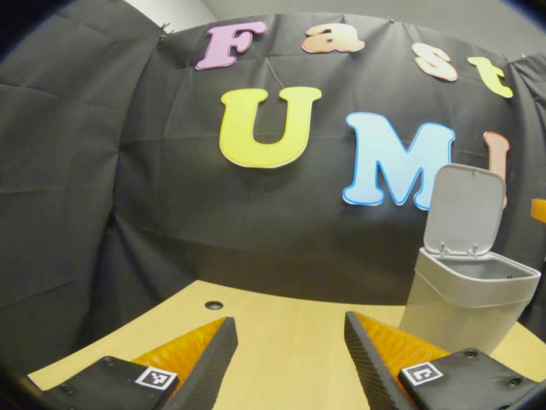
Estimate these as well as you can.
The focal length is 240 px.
Operator: What's the distance from my viewpoint to the point at <358, 92>? Give it in cm. A rough figure will do.
Robot: 75 cm
Operator: What's the distance from my viewpoint to the point at <452, 244>? Give it in cm. A rough figure will do.
Robot: 42 cm
Operator: What's the distance from my viewpoint to the point at <315, 184>? Give it in cm. A rough figure will do.
Robot: 74 cm
Operator: What's the distance from my viewpoint to the point at <357, 250>? Give it in cm. A rough figure will do.
Robot: 72 cm
Operator: What's the distance from my viewpoint to the point at <239, 101>? Give it in cm. A rough figure will do.
Robot: 79 cm
Operator: What's the distance from my viewpoint to the point at <435, 213>? Give it in cm. A rough figure will do.
Robot: 43 cm
